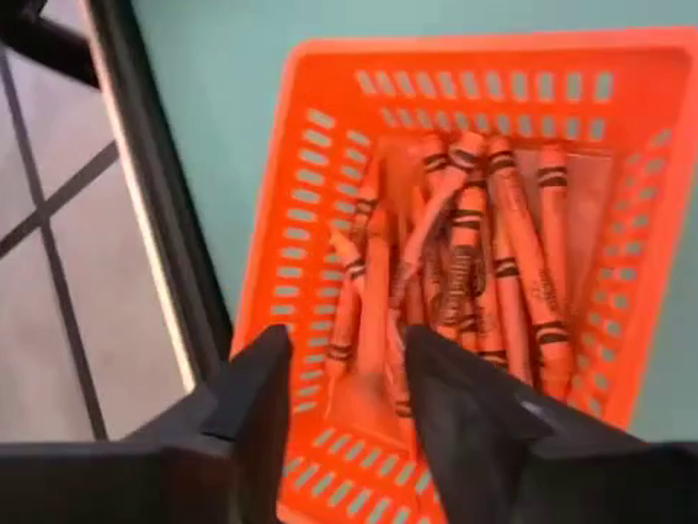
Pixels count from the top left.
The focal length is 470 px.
In the direction the gripper is pointing, how far off is the orange bin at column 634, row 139, in cm?
Answer:
7.4
Give the lateral move that would center the gripper on the orange crayon at column 349, row 255. (in cm)
Answer:
1.0 to the right
Looking at the image, how far left or right of the fingertips is the orange-red crayon at column 553, row 341, in cm?
Answer:
8.2 to the right
Left or right: which way must the jaws travel to line up with the orange bin?
Answer:
right
How far does the arm still need to advance before the fingertips are even with the orange crayon at column 349, row 255, in cm?
Answer:
10.7
Project the fingertip-to-orange-red crayon at column 553, row 341 vector onto the approach axis: how long is it, in cm?
Answer:
5.7
